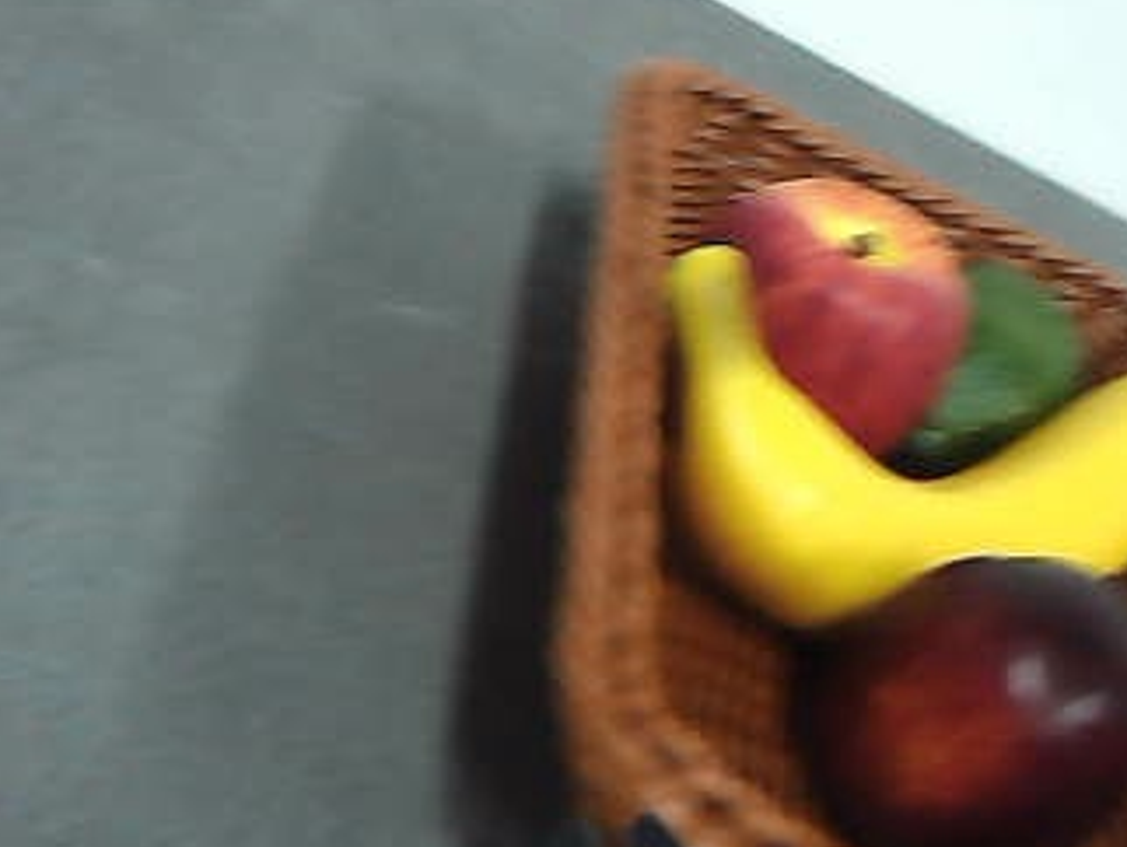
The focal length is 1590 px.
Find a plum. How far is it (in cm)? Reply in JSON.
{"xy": [981, 705], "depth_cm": 29.8}
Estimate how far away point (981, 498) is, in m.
0.365
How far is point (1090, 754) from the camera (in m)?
0.294
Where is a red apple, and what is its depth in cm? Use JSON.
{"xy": [859, 306], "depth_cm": 35.8}
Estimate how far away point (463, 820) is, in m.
0.287
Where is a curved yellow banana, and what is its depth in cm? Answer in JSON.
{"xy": [922, 502], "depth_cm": 34.9}
